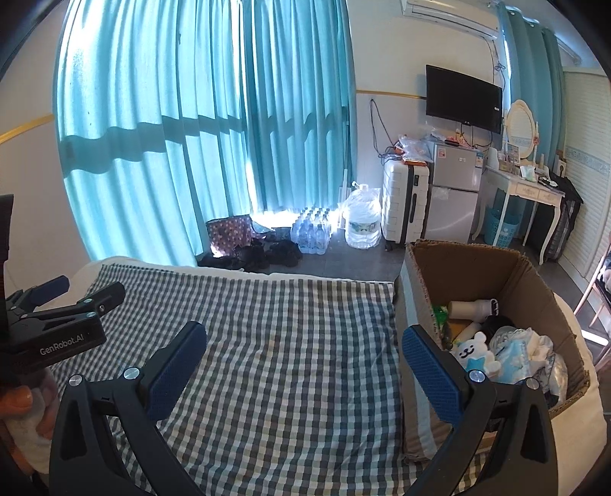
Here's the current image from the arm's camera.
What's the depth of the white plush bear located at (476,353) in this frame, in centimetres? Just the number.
18.3
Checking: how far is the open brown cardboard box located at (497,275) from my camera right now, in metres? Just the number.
0.303
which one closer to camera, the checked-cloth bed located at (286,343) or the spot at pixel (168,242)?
checked-cloth bed located at (286,343)
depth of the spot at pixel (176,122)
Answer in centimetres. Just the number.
100.9
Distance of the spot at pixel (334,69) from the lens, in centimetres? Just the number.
141.7
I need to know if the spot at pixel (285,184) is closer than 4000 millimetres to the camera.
Yes.
